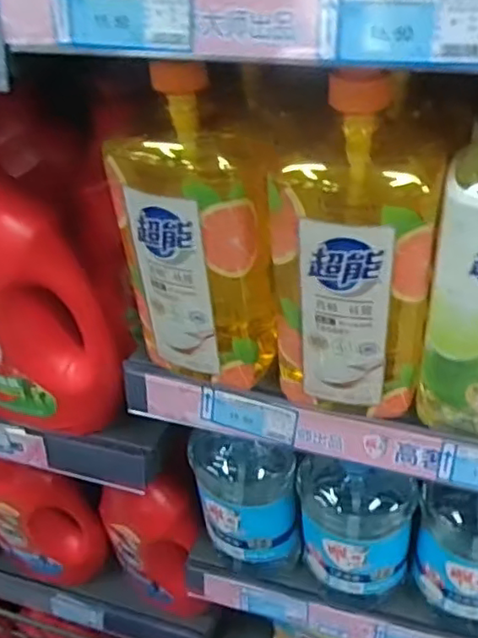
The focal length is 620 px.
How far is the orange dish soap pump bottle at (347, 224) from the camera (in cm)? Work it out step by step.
Endpoints: (373, 70), (325, 408)
Real size ≈ 23.2 cm
Apparent size = sqrt((373 - 325)^2 + (408 - 70)^2) = 341 px
Depth = focal length * real size / apparent size = 620 * 23.2 / 341 = 42.2 cm
